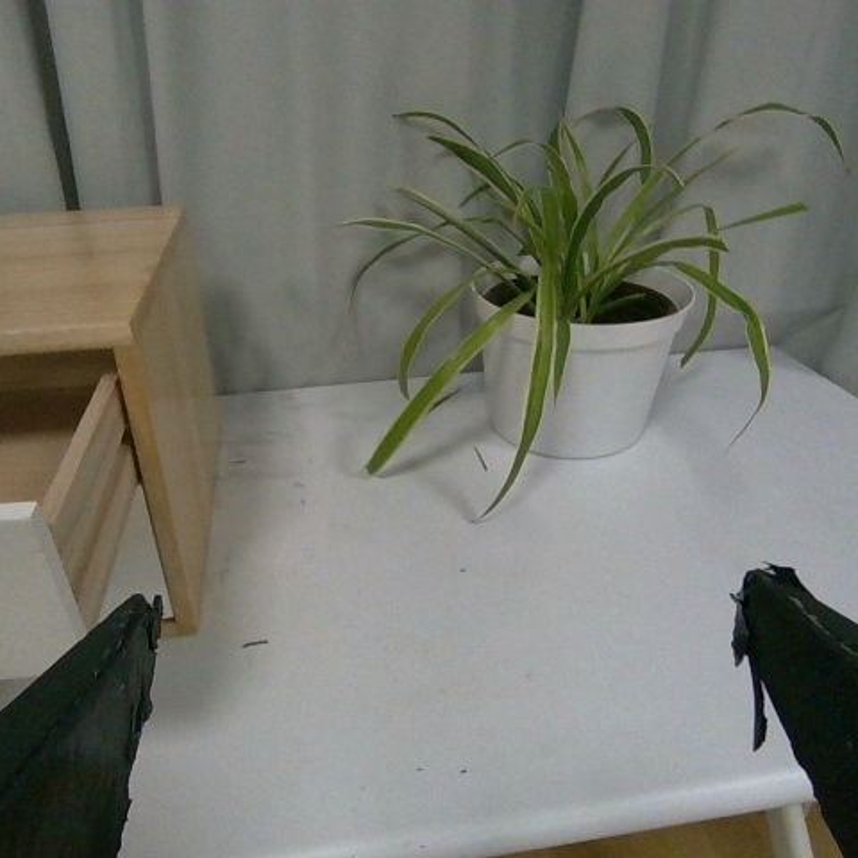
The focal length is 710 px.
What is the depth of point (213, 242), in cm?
64.1
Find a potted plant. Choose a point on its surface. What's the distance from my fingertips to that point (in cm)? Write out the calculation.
Where the fingertips would meet: pixel (414, 597), depth ≈ 10.0 cm
Potted plant: pixel (562, 245), depth ≈ 56.2 cm
Forward = object depth − fingertip depth = 56.2 − 10.0 = 46.2 cm
Right of the fingertips ≈ 15.3 cm
Down from the fingertips ≈ -17.4 cm
Straight-line distance = √(forward² + right² + down²) = √(46.2² + 15.3² + (-17.4)²) = 51.7 cm
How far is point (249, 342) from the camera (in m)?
0.703
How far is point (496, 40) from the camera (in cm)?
58.4
